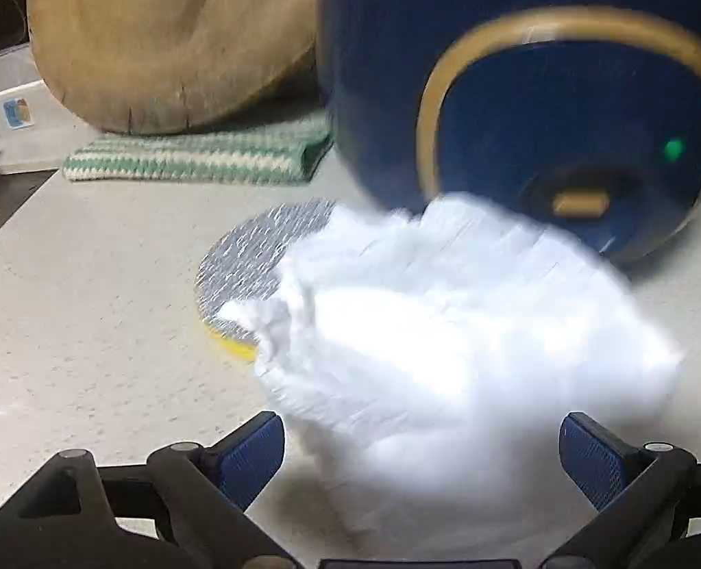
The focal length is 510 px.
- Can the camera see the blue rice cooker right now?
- Yes.
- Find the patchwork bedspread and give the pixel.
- Patchwork bedspread not visible.
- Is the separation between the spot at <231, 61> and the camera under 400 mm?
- Yes.
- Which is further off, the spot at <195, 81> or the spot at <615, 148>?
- The spot at <195, 81>.
